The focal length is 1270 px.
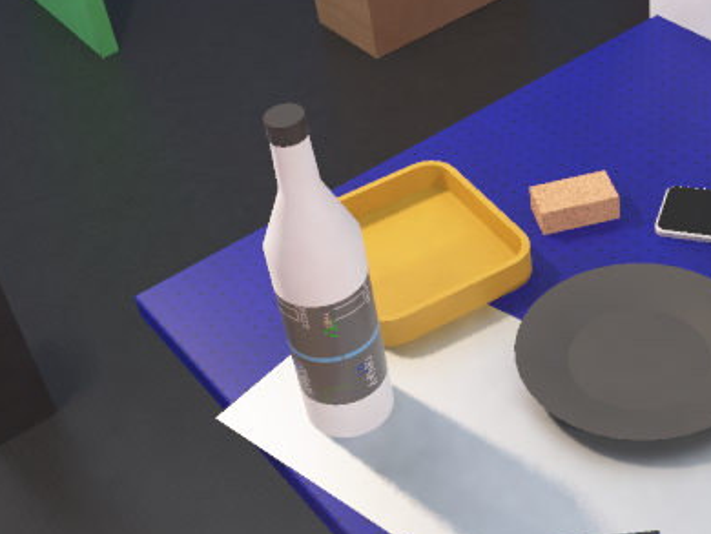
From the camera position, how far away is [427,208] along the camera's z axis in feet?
4.167

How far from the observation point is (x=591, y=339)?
1097 mm

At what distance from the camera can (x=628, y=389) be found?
3.440 feet

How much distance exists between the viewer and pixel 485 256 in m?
1.202

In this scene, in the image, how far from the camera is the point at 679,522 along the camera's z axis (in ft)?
3.111

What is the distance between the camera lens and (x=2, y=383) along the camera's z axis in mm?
2281

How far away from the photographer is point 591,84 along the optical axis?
1395 mm

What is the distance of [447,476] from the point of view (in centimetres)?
101.5

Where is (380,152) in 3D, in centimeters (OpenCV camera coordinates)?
(5.6, -25.9, 285.5)

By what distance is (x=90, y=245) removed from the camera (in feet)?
9.057

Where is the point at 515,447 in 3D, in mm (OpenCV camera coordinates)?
(129, 146, 1026)
